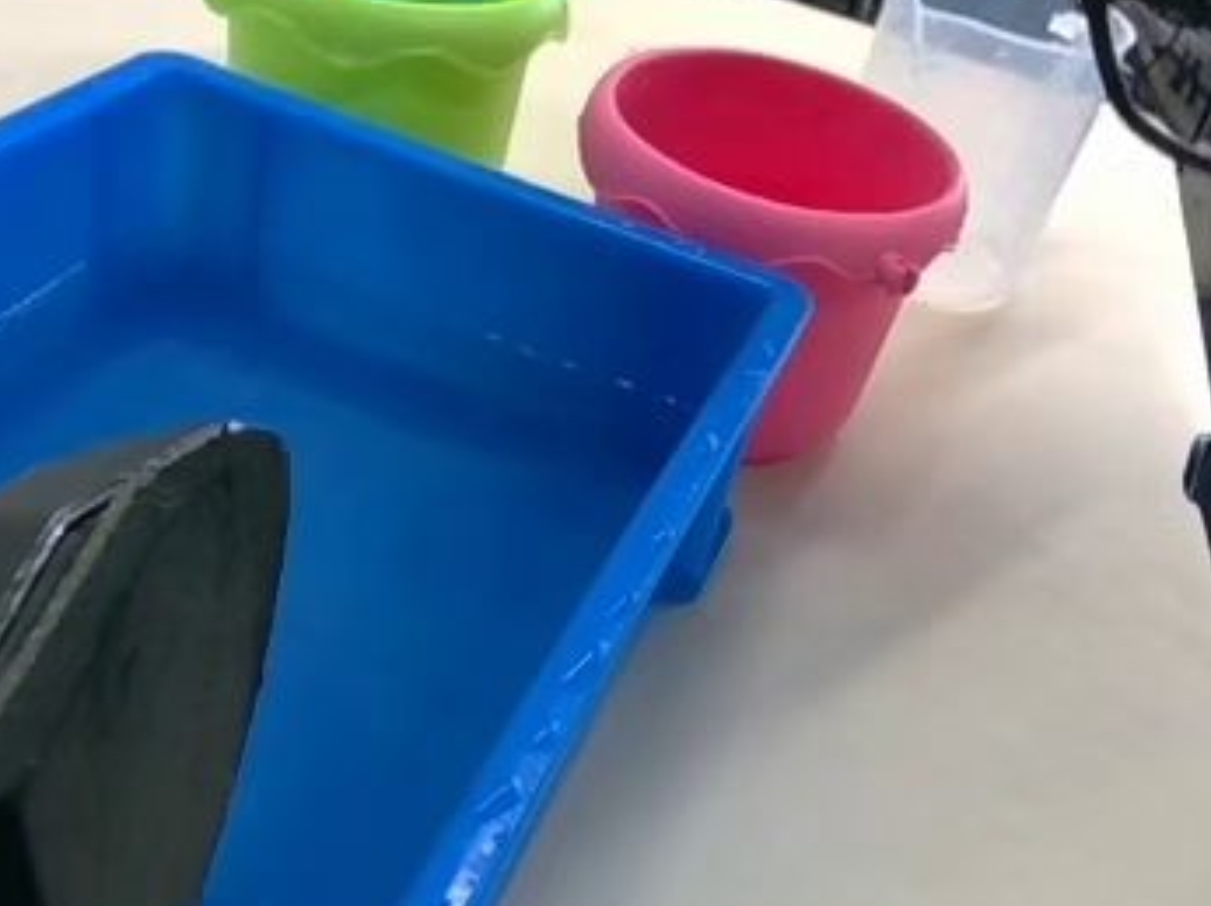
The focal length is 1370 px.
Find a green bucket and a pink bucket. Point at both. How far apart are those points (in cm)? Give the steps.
Green bucket: at (432, 71), depth ≈ 37.5 cm
Pink bucket: at (764, 159), depth ≈ 40.1 cm
Offset across the image ≈ 9.4 cm
Depth offset = 40.1 − 37.5 = 2.6 cm
Total distance = √(offset across the image² + depth offset²) = √(9.4² + 2.6²) = 9.8 cm
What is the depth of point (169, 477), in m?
0.075
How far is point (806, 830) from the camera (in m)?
0.275
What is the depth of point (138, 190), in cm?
34.1
